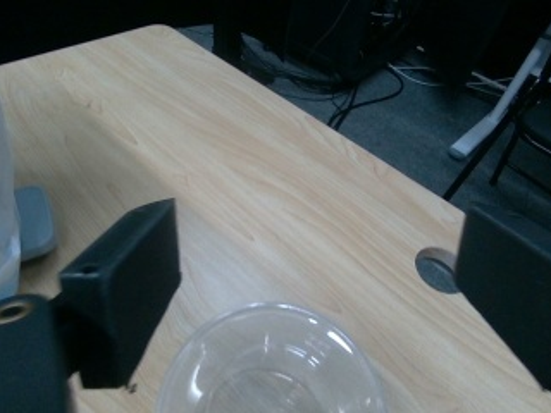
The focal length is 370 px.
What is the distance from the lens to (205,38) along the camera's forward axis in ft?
5.453

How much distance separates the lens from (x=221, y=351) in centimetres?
26.8

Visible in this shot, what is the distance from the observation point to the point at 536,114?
34.75 inches

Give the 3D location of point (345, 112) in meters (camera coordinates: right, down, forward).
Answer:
(0.290, -0.391, 1.553)

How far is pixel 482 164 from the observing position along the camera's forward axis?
54.85 inches

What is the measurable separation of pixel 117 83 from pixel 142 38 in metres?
0.130

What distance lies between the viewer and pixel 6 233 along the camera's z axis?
0.796ft

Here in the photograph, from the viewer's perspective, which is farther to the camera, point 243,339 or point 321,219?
point 321,219

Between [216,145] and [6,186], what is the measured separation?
0.218 metres

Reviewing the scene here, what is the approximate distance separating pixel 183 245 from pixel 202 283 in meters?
0.042

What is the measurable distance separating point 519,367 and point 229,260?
245mm

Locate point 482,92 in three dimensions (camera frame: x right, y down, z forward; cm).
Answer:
(99.4, -54.9, 177.0)

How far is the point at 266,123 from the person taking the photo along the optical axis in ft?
1.518

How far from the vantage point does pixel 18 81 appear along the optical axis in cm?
46.2

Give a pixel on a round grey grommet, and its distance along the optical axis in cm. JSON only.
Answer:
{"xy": [438, 269], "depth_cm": 36.1}

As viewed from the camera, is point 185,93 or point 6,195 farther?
point 185,93

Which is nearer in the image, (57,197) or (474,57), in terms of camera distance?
(57,197)

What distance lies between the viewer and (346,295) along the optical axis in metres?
0.313

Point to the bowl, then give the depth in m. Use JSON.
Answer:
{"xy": [274, 362], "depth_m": 0.268}
